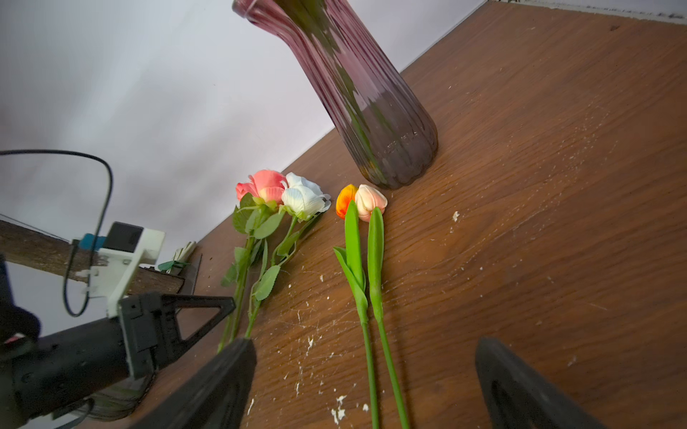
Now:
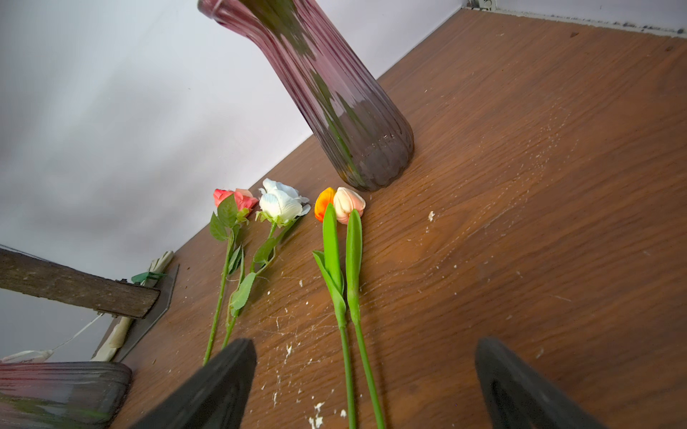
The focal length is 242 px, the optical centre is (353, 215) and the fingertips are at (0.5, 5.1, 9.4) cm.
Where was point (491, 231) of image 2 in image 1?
[519, 234]
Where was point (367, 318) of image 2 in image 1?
[389, 316]
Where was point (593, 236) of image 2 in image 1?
[633, 243]
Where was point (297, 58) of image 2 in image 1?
[325, 55]
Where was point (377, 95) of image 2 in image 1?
[401, 91]
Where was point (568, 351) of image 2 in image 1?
[603, 361]
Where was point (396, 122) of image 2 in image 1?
[419, 119]
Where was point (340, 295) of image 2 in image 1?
[362, 292]
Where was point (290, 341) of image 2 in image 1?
[311, 334]
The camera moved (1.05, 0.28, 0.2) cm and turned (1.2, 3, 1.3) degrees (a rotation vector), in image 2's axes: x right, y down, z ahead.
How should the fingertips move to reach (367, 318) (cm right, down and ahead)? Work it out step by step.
In image 1: (389, 316)
Lens distortion: small
With the camera's turn undone = (389, 316) rotated by (-1.2, -3, -1.3) degrees = (379, 321)
Parallax in x = 379 - 367 = 12 px
Pixels from centre = 379 - 353 = 26 px
Depth = (focal length * move right - pixels from centre * move ahead) / parallax = (242 * 1.05 - 26 * 0.2) / 12 = (254.1 - 5.2) / 12 = 248.9 / 12 = 20.7 cm
Right of the camera ≈ 1.2 cm
Down from the camera ≈ 8.3 cm
From the fingertips = (right, down, depth) - fingertips = (1.2, 8.3, 20.7) - (0.5, 5.1, 9.4) = (0.7, 3.2, 11.3) cm
If I closed now, would that point be between the fingertips? no
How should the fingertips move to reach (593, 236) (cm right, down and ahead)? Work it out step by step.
In image 1: (633, 243)
Lens distortion: small
With the camera's turn undone = (633, 243) rotated by (-1.2, -3, -1.3) degrees = (606, 241)
Parallax in x = 606 - 593 = 13 px
Pixels from centre = 606 - 353 = 253 px
Depth = (focal length * move right - pixels from centre * move ahead) / parallax = (242 * 1.05 - 253 * 0.2) / 13 = (254.1 - 50.6) / 13 = 203.5 / 13 = 15.7 cm
Right of the camera = (x - centre x) * depth / focal length = (593 - 353) * 15.7 / 242 = 15.6 cm
Down from the camera = (y - centre y) * depth / focal length = (236 - 215) * 15.7 / 242 = 1.4 cm
From the fingertips = (right, down, depth) - fingertips = (15.6, 1.4, 15.7) - (0.5, 5.1, 9.4) = (15.1, -3.7, 6.3) cm
If I closed now, would that point be between the fingertips? no
